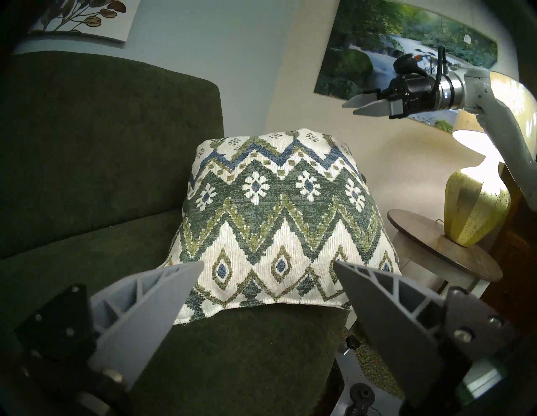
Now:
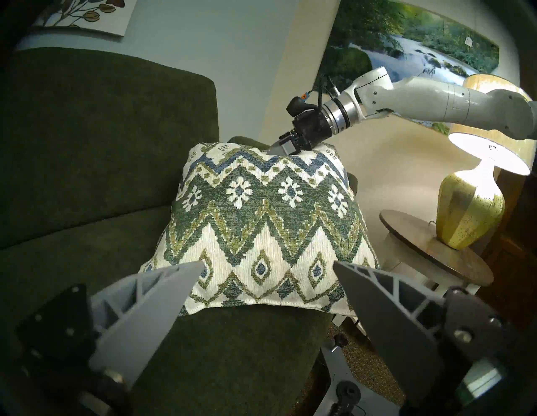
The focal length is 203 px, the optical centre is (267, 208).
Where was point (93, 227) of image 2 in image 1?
[101, 232]
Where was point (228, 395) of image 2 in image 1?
[250, 401]
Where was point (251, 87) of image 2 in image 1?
[253, 91]
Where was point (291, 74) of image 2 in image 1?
[293, 77]
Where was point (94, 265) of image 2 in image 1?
[104, 270]
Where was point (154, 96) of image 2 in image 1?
[160, 100]
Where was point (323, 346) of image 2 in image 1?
[336, 349]
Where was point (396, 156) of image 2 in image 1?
[401, 155]
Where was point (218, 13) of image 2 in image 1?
[219, 18]
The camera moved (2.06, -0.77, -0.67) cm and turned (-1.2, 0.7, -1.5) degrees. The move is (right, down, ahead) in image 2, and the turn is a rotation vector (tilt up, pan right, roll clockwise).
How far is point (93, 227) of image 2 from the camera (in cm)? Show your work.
Same point in image 1: (101, 232)
Lens distortion: too large to triangulate
Estimated depth ≈ 42.8 cm
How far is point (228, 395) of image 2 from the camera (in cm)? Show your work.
Same point in image 1: (250, 401)
Lens distortion: too large to triangulate
Estimated depth ≈ 22.5 cm
